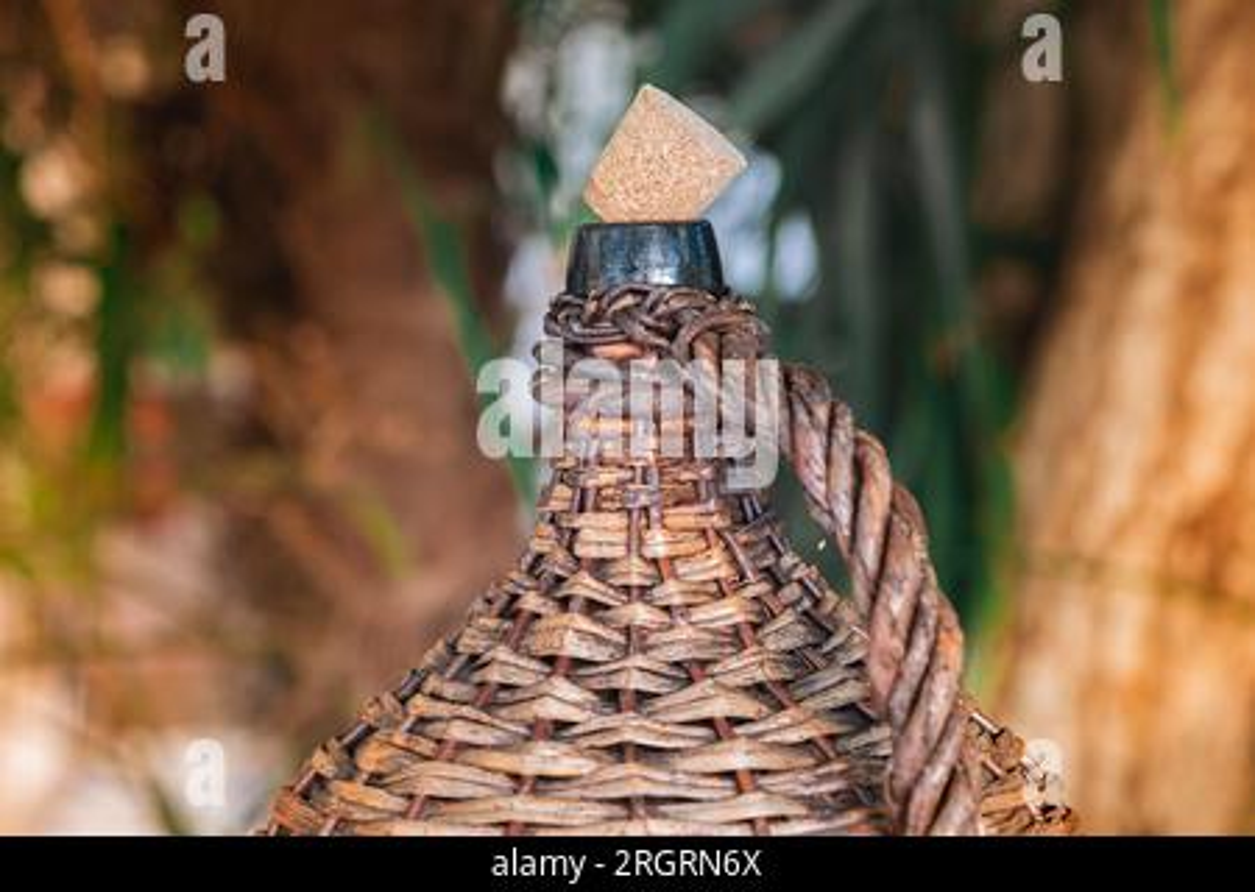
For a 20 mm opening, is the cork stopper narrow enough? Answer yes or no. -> no
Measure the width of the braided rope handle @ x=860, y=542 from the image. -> 23 mm
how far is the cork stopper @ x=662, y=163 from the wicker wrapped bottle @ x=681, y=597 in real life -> 122 mm
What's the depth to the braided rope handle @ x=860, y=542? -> 710 mm
